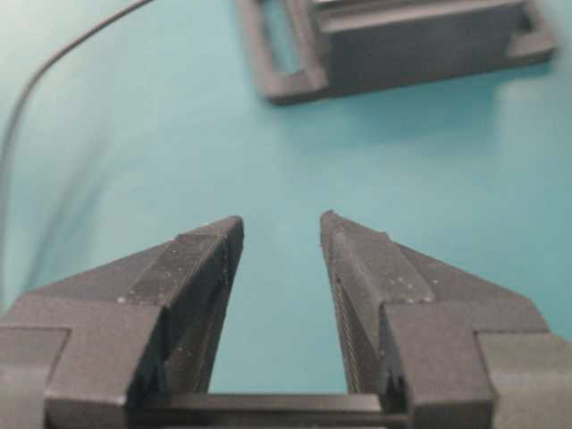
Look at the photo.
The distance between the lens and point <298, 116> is 29.7 cm.
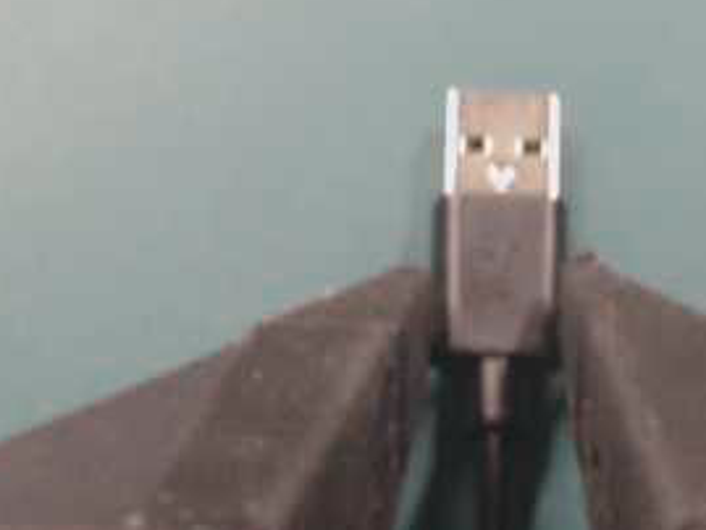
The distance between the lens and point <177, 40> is 17.1 cm.
